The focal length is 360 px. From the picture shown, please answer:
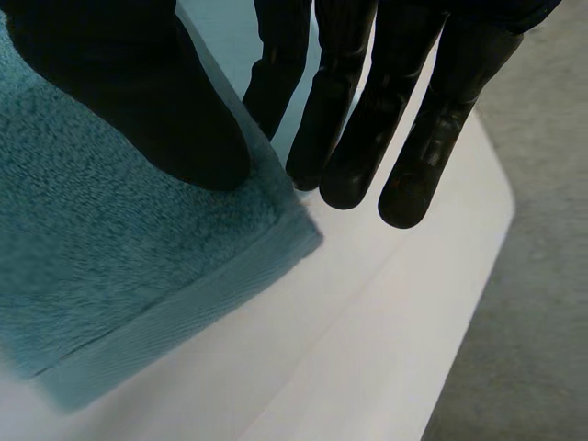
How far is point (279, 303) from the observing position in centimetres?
22.4

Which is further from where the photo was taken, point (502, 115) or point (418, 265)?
point (502, 115)

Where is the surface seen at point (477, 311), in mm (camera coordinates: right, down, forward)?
(389, 197, 750)

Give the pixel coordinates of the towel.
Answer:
(110,248)

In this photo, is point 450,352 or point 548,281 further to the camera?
point 548,281

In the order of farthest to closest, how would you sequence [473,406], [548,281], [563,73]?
[473,406], [548,281], [563,73]

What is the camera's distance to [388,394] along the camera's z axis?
27.5 centimetres

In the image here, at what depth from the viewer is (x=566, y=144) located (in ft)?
1.75

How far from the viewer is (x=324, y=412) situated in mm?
230

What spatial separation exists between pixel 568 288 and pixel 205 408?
682 mm

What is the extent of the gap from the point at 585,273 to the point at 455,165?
1.138ft

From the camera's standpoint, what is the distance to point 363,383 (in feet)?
0.85

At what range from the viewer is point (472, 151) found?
1.702 feet

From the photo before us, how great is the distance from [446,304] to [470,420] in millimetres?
740

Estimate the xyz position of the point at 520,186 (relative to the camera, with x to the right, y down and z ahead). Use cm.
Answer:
(38.1, -5.2, 59.5)

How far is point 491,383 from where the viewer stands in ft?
2.65

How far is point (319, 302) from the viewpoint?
24.7 centimetres

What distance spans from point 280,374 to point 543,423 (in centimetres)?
85.1
